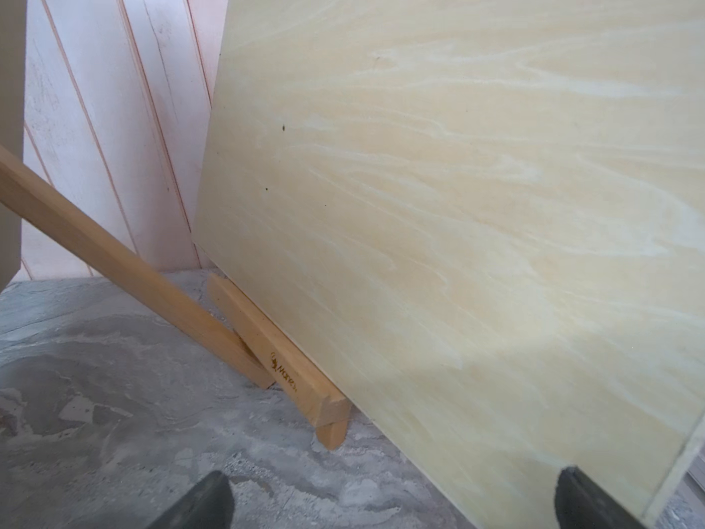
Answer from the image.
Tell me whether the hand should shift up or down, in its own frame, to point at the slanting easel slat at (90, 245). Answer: up
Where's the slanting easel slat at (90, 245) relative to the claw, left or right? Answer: left
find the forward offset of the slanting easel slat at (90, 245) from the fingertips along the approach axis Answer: 116 millimeters
